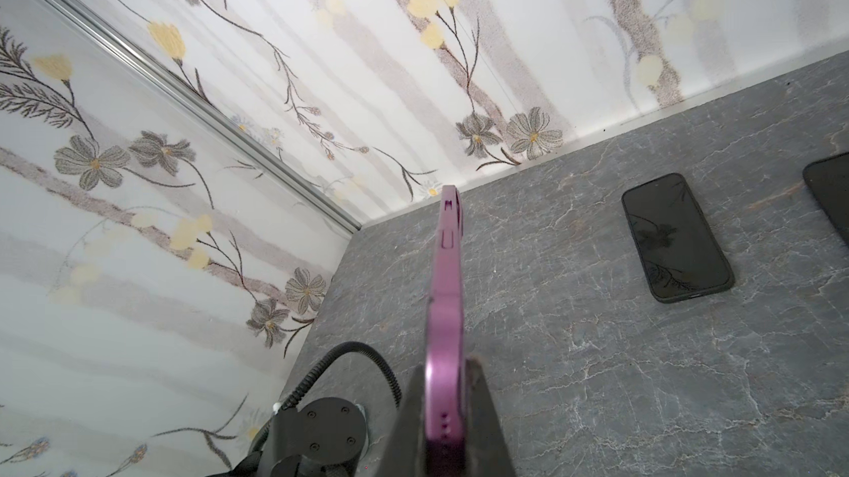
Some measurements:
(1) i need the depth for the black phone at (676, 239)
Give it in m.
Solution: 0.382 m
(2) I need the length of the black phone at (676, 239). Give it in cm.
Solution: 14.5 cm
